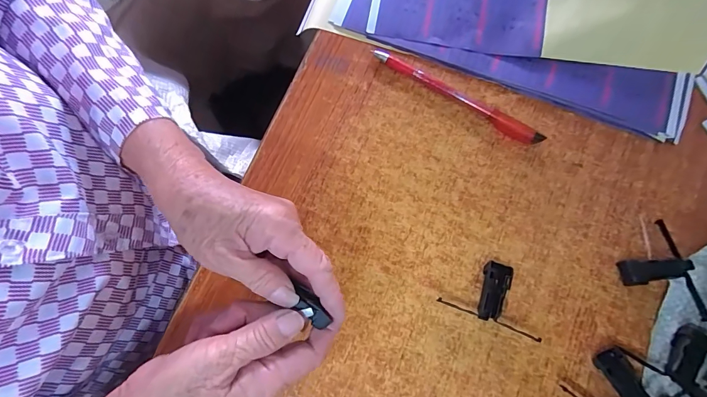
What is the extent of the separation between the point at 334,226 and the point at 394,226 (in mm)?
53

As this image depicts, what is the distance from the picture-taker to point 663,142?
35.1 cm

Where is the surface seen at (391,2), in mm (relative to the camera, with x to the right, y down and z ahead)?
(38, -197, 374)

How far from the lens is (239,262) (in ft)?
0.739

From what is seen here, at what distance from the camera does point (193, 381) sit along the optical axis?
0.201 metres

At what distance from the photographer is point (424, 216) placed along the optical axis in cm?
33.1

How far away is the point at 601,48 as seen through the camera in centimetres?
35.0

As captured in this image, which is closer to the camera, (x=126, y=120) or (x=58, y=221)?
(x=58, y=221)

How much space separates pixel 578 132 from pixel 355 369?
296mm

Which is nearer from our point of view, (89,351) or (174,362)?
(174,362)

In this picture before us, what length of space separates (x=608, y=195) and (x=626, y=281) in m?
0.076

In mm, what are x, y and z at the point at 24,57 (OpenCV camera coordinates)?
(-226, -97, 242)

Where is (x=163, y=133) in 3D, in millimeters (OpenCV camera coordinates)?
(-129, -44, 244)

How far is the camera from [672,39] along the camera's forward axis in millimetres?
345

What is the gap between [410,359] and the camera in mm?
304

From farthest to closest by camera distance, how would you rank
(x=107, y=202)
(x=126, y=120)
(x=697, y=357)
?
(x=697, y=357) > (x=107, y=202) > (x=126, y=120)

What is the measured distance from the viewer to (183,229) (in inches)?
8.78

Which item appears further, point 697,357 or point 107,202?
point 697,357

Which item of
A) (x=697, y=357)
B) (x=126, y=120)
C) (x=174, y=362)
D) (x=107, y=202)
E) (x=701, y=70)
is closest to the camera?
(x=174, y=362)

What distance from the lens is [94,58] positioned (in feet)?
0.809

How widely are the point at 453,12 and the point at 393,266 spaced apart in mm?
254

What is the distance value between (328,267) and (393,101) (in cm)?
18.9

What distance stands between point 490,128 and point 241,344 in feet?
0.928
